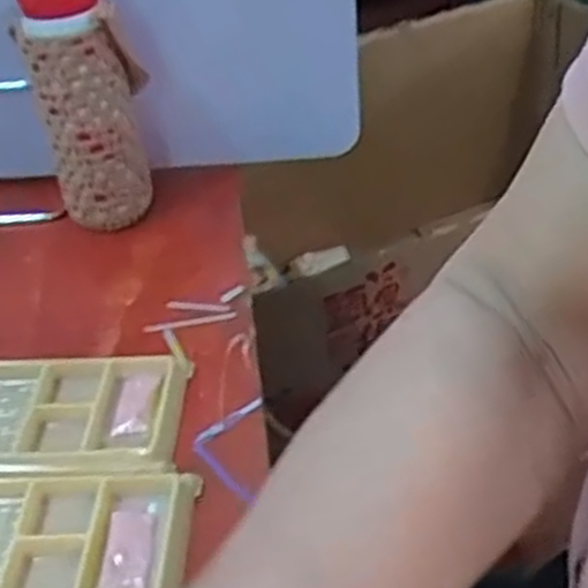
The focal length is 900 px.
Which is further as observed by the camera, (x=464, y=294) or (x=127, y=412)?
(x=127, y=412)

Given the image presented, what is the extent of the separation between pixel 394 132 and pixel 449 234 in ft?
1.60

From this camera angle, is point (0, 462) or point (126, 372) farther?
point (126, 372)

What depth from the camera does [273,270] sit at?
109.2cm

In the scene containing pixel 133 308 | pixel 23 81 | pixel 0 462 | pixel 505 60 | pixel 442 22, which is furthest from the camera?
pixel 505 60

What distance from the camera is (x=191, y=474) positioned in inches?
16.50

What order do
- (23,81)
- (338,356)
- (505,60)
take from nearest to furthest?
(23,81)
(338,356)
(505,60)

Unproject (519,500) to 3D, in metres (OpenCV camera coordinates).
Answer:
(0.076, 0.070, 0.303)

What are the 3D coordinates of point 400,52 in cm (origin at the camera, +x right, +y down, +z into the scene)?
(12.8, -28.8, 109.2)

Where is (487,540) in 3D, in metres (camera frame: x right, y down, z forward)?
(0.064, 0.082, 0.296)

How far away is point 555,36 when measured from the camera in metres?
1.21

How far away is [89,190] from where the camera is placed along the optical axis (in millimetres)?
578

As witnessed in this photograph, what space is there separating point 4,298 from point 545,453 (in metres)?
0.36

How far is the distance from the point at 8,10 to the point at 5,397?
0.738 feet

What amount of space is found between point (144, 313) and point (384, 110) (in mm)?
712

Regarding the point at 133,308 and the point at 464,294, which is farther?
the point at 133,308

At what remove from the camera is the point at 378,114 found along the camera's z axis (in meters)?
1.16

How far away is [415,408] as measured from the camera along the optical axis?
279 millimetres

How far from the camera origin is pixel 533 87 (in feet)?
4.01

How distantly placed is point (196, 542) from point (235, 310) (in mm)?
155

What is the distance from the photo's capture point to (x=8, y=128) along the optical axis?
2.153ft

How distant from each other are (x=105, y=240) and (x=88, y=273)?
0.122 ft

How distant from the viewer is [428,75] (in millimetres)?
1159
